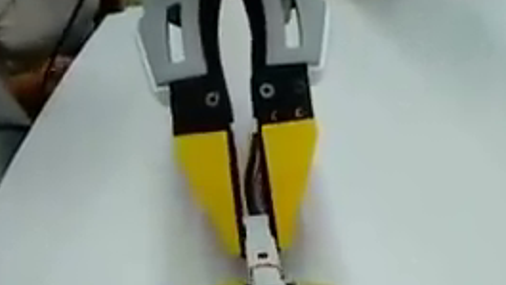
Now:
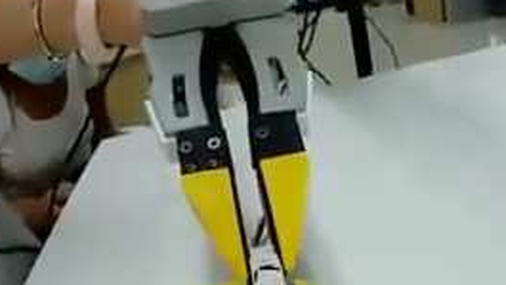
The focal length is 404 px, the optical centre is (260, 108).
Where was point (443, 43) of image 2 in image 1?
out of view
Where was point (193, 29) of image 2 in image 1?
moved
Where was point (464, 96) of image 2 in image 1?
[487, 27]
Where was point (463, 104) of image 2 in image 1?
[485, 34]
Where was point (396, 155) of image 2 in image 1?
[414, 70]
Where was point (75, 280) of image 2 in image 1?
[63, 161]
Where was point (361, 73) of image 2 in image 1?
out of view
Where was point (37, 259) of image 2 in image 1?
[24, 136]
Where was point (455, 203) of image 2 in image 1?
[471, 133]
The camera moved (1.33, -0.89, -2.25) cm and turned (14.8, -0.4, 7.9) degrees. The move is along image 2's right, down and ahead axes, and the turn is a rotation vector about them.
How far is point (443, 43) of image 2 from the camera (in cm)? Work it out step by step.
Same point in image 1: out of view, so can't triangulate
Depth by eye ≈ 375.2 cm
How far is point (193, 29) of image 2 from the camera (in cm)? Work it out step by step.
Same point in image 1: it moved, so can't triangulate
Depth by eye ≈ 20.8 cm
